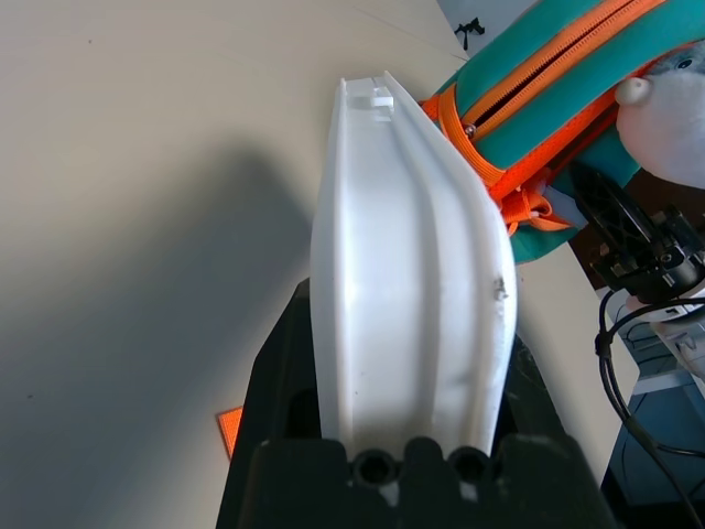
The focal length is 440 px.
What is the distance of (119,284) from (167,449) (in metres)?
0.08

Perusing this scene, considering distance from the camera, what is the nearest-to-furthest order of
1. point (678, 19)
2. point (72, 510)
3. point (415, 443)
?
point (415, 443) → point (72, 510) → point (678, 19)

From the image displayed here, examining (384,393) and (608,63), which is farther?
(608,63)

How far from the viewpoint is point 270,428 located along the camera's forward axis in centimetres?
7.3

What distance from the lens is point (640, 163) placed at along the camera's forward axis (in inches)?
11.05

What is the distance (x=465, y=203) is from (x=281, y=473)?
0.170 feet

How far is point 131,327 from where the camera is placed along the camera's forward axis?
0.20 metres

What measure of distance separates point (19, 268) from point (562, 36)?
0.30m

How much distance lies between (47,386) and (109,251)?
0.213 feet

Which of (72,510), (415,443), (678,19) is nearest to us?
(415,443)

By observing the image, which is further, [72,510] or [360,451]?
[72,510]

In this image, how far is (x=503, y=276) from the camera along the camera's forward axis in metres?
0.07

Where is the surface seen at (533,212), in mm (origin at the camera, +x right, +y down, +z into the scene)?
(137, -39, 332)

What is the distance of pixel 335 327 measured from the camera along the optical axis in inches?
2.80

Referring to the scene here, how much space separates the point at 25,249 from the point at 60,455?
8.4cm

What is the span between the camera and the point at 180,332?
212mm

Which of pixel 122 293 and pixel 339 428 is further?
pixel 122 293

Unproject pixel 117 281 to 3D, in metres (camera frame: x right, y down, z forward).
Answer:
(-0.109, 0.008, 0.201)

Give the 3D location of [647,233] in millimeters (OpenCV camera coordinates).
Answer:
(194, -20, 288)

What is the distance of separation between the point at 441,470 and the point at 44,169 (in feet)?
0.71

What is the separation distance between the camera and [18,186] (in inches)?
7.37

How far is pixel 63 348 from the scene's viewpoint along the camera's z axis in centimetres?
17.5

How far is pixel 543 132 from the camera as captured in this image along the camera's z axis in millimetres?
271
